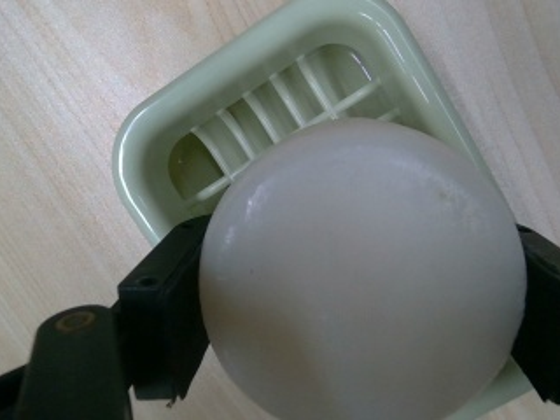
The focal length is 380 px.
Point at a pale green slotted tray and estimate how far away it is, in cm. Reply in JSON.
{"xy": [328, 63], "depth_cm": 11.1}
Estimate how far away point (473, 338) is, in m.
0.07
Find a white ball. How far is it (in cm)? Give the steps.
Position in the image: (364, 265)
Edge pixels: (202, 269), (524, 269)
Size in the image = 524 − 202 = 322 px
True size ≈ 6.2 cm
Distance from the camera = focal length × true size / size in the image = 380 × 6.2 / 322 = 7.3 cm
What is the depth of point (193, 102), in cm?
9.4
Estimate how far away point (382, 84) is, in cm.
9.8
